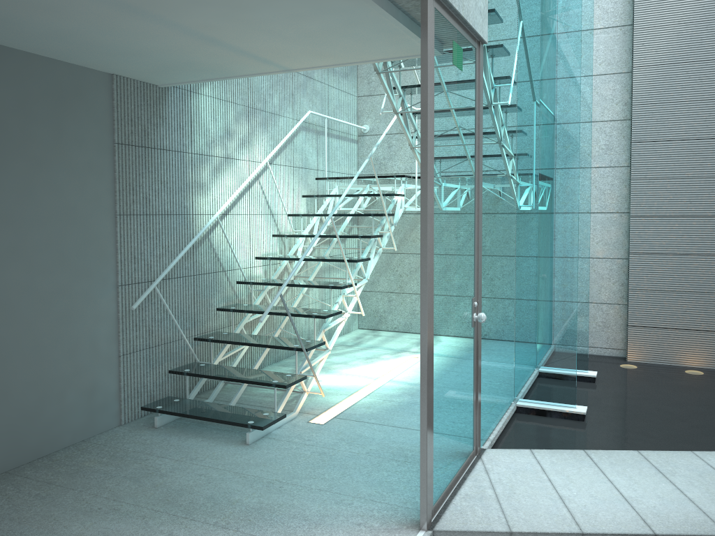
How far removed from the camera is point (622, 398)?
4.24 m

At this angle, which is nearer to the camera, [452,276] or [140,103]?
[452,276]

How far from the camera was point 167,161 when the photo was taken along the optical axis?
12.7ft

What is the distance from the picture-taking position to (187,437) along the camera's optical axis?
336cm

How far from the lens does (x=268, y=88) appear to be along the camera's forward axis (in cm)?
489

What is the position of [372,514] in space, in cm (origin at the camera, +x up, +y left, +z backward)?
(-108, -6, -250)

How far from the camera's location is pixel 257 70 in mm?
3390

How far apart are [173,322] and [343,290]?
3.74 ft

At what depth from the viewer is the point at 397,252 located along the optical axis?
6.30 metres

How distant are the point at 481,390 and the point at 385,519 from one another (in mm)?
948

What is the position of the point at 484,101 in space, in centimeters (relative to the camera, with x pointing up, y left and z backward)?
(73, -64, -311)

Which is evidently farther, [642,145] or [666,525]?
[642,145]

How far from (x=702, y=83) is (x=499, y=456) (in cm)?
364

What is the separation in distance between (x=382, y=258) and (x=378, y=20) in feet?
13.1

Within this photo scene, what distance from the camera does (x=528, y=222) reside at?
12.8 feet

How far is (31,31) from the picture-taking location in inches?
105

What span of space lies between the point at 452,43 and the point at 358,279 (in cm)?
236

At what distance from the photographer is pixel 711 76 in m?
4.93

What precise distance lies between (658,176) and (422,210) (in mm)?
3629

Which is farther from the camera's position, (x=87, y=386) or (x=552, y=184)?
(x=552, y=184)

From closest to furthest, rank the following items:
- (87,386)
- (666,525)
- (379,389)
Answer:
1. (666,525)
2. (87,386)
3. (379,389)

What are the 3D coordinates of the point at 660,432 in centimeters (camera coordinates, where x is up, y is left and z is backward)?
(-108, -175, -359)

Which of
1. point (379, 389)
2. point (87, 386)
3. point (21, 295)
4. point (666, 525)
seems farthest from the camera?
point (379, 389)
